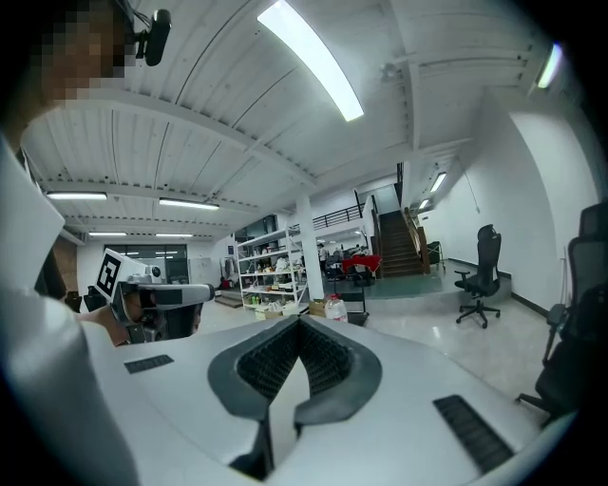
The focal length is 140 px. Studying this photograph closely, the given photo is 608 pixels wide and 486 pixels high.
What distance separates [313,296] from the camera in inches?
114.50

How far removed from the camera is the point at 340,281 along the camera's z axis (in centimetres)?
475.0

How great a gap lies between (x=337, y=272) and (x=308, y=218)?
8.572 ft

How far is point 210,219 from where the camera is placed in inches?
164.23

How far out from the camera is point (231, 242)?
21.364 feet

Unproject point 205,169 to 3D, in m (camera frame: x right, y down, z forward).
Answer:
(-1.597, -1.280, 1.972)

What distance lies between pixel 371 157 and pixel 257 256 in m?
3.12

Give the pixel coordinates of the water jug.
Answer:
(335, 308)

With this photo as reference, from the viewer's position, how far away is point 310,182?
273.3 cm

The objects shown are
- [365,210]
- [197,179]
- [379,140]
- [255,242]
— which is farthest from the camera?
[365,210]

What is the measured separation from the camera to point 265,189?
3072 mm

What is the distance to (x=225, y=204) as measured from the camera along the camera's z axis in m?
3.22

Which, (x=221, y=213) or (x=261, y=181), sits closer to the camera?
(x=261, y=181)

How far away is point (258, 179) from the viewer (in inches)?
104.94

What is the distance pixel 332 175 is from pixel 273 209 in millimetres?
1785

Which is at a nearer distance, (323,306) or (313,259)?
(323,306)

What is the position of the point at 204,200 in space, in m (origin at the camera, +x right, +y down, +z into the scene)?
(-2.156, -1.012, 2.778)

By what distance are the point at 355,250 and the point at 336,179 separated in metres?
1.91
